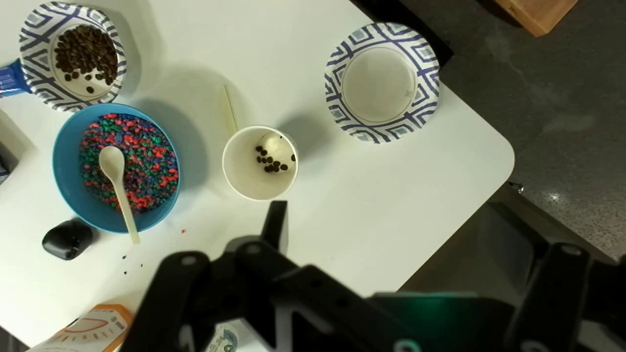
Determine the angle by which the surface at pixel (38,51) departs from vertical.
~33 degrees
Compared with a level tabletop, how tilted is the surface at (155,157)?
~9 degrees
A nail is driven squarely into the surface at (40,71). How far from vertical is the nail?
~58 degrees
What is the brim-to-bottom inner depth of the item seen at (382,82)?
~36 millimetres
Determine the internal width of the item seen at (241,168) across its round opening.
~78 millimetres
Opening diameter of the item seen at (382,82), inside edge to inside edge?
~134 millimetres
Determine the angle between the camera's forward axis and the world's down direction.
~13 degrees
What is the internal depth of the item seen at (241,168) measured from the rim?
~103 millimetres
